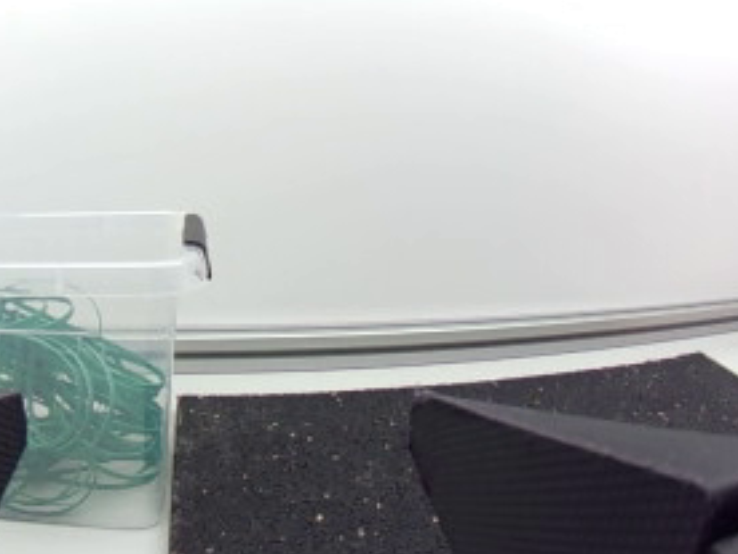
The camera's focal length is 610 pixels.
1. The surface at x=362, y=464: more than 700 millimeters from the lens or not? Answer yes or no.
no
2. The surface at x=340, y=76: more than 1000 millimeters from the lens or not? Answer yes or no.
no
3. The surface at x=94, y=488: more than 480 millimeters from the lens or not? Answer yes or no.
no
4. The surface at x=458, y=78: more than 300 millimeters from the lens or not? Answer yes or no.
yes
5. The surface at x=487, y=370: more than 290 millimeters from the lens or not? Answer yes or no.
yes
6. The surface at x=121, y=183: more than 270 millimeters from the lens or not? Answer yes or no.
yes
7. How far away does the surface at x=36, y=180 sit from the point where this was shot?
~544 millimeters
